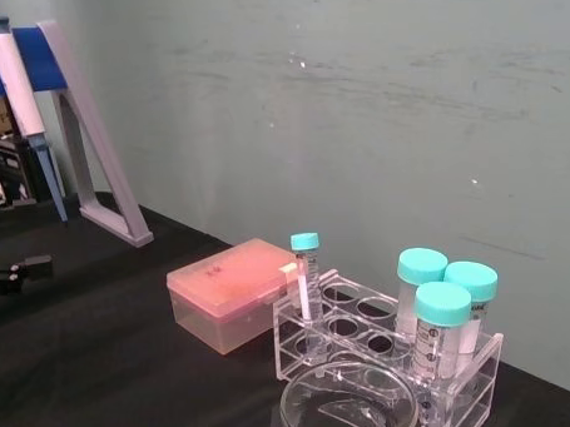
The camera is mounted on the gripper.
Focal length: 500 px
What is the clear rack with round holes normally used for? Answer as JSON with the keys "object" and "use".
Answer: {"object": "clear tube rack", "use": "holding test tubes or centrifuge tubes upright"}
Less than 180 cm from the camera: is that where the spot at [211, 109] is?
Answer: Yes
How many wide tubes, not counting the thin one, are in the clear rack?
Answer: Three wide tubes
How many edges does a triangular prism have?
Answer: Nine edges
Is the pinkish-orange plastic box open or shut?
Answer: The pinkish-orange box is shut.
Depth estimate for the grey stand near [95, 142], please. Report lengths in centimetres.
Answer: 62.4 cm
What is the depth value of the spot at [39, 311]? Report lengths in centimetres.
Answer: 53.3 cm
